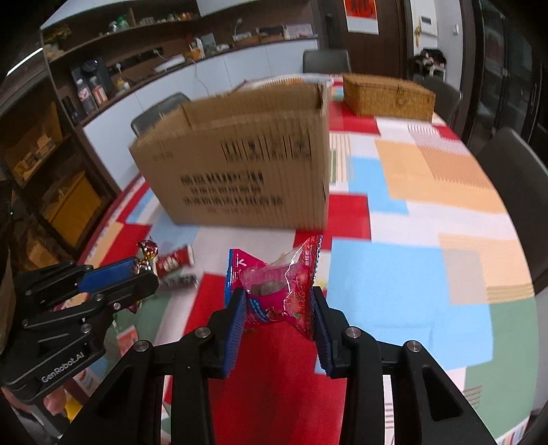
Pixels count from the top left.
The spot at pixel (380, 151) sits 35 centimetres from the camera.
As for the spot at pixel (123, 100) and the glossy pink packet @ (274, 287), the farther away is the spot at pixel (123, 100).
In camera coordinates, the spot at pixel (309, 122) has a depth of 15 centimetres.
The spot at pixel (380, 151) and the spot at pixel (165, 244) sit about 41 centimetres from each other.
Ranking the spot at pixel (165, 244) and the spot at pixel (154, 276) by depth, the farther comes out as the spot at pixel (165, 244).
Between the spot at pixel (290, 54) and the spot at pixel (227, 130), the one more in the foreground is the spot at pixel (227, 130).
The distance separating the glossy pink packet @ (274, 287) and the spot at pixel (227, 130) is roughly 14 centimetres.
